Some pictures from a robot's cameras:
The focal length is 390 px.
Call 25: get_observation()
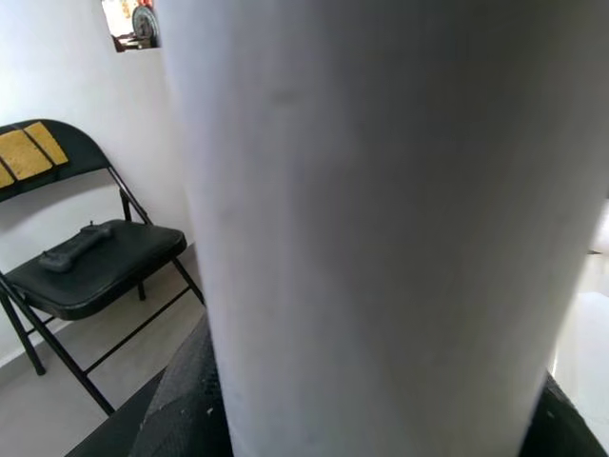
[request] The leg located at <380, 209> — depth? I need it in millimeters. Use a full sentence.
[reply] In this image, the depth of the leg located at <380, 209> is roughly 46 millimeters.
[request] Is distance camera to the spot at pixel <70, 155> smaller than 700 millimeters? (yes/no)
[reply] no
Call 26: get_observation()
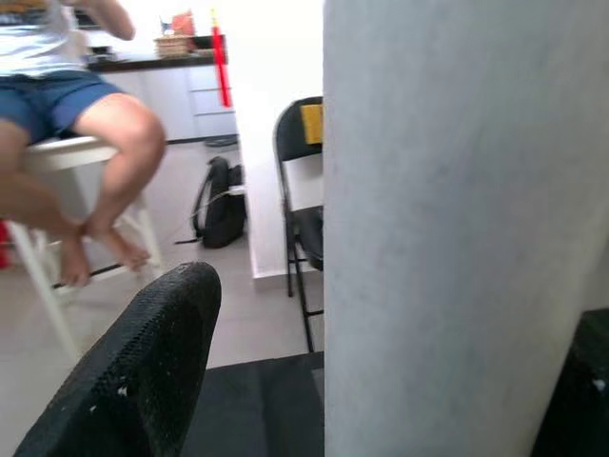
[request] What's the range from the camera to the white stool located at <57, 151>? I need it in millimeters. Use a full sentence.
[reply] The range from the camera to the white stool located at <57, 151> is 959 millimeters.
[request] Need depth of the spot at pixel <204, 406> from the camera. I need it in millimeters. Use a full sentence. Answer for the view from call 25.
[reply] The image puts the spot at pixel <204, 406> at a depth of 60 millimeters.
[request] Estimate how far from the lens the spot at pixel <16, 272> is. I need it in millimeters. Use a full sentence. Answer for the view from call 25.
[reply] The spot at pixel <16, 272> is at a depth of 933 millimeters.
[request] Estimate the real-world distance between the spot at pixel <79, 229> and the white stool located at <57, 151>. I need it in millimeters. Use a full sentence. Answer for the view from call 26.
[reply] The real-world distance between the spot at pixel <79, 229> and the white stool located at <57, 151> is approximately 235 millimeters.
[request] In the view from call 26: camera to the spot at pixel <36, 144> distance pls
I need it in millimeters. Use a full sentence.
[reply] From where the picture was taken, the spot at pixel <36, 144> is about 952 millimeters away.
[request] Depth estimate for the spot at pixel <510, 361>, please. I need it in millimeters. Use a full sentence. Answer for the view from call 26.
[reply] The z-distance from the camera to the spot at pixel <510, 361> is 54 millimeters.
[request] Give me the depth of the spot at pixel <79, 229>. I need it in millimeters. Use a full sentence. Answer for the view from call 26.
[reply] In camera coordinates, the spot at pixel <79, 229> has a depth of 1090 millimeters.
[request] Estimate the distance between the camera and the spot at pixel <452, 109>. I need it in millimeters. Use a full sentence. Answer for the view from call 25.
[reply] From the lens, the spot at pixel <452, 109> is about 42 millimeters away.
